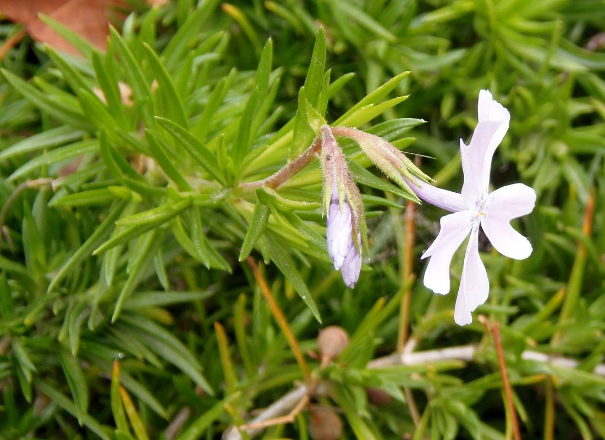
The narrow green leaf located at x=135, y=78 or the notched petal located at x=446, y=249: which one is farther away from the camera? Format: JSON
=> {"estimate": "narrow green leaf"}
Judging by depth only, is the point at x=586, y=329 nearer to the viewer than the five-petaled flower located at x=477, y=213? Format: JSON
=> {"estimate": false}
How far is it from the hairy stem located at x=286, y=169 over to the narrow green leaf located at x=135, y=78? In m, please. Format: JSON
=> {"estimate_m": 0.024}
